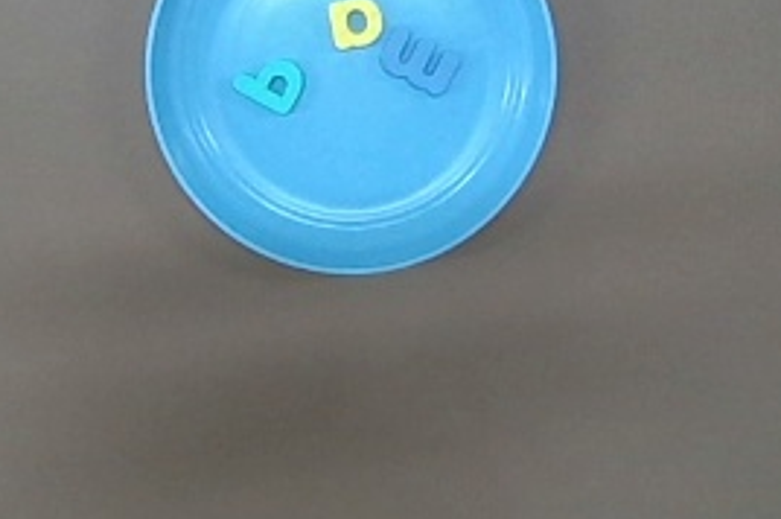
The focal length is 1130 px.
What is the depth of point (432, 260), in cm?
58.0
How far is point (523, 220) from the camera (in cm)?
57.8
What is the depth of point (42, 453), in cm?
59.4
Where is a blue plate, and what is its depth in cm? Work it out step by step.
Location: (356, 211)
Opposite edges: (144, 68), (558, 68)
Apparent size = 558 - 144 = 414 px
Actual size: about 19.8 cm
Depth = focal length * actual size / apparent size = 1130 * 19.8 / 414 = 54.0 cm
